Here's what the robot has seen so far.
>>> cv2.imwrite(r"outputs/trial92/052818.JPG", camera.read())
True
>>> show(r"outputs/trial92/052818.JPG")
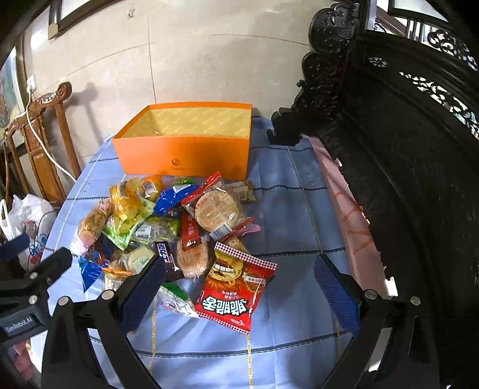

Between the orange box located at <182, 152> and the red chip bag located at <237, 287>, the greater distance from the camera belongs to the orange box.
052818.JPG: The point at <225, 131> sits 56 centimeters from the camera.
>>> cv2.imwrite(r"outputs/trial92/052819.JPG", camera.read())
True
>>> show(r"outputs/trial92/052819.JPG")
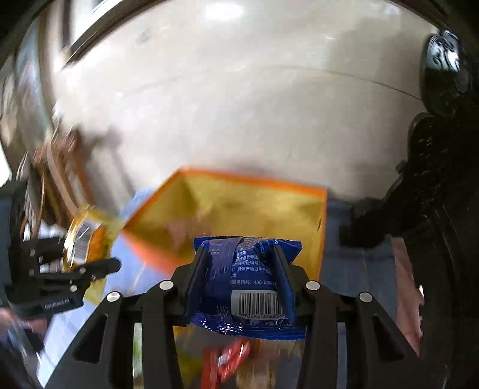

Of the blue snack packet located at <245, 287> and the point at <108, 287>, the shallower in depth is the blue snack packet located at <245, 287>.
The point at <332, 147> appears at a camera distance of 34 centimeters.
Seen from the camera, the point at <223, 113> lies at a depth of 35 centimeters.
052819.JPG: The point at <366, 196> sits 38 centimeters from the camera.
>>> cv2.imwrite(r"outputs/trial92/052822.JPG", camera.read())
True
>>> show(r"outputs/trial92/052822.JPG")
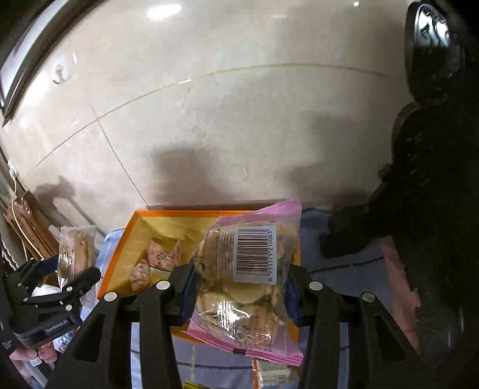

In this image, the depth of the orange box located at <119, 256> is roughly 30 centimeters.
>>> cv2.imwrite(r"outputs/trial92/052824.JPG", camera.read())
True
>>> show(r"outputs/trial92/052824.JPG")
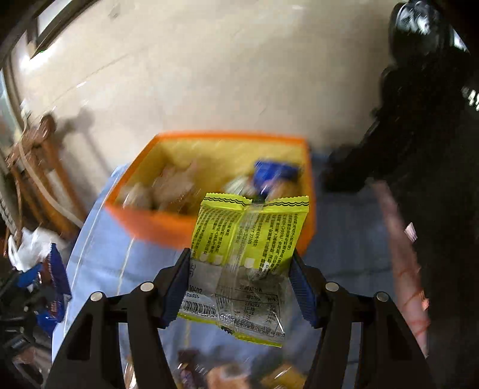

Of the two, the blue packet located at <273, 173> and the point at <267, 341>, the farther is the blue packet located at <273, 173>.
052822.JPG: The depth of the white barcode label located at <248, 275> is 9 centimeters.
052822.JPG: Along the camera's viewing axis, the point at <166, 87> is 22 centimeters out.
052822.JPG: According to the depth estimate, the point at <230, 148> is 30 centimeters from the camera.
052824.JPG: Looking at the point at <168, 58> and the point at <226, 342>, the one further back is the point at <168, 58>.
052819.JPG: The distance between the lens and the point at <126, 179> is 57 centimeters.
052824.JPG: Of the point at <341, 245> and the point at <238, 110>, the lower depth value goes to the point at <341, 245>.
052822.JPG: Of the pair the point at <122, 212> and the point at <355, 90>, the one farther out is the point at <122, 212>.
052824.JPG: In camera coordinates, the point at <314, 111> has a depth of 37 centimeters.
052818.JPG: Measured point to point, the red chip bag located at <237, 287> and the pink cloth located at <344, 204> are 34 centimeters apart.
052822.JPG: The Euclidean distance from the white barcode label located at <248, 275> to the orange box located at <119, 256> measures 33 centimeters.
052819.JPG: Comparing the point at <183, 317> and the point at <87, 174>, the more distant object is the point at <87, 174>.
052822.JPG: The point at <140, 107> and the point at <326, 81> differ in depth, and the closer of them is the point at <326, 81>.
